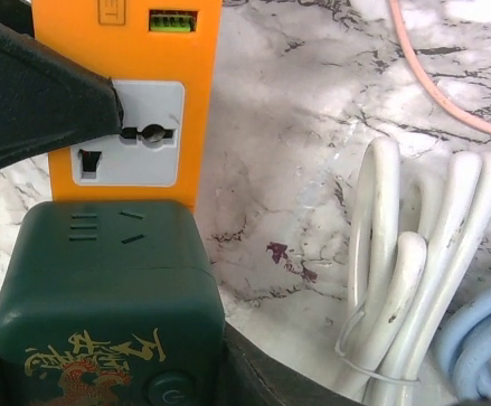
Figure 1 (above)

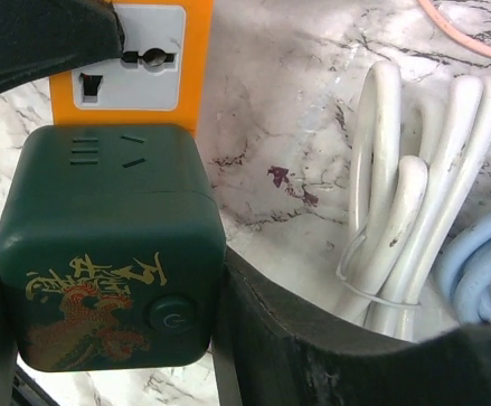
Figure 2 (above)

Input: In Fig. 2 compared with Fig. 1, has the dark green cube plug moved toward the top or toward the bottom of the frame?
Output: Toward the top.
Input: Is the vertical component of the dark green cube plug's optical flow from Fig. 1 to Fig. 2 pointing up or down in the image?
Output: Up.
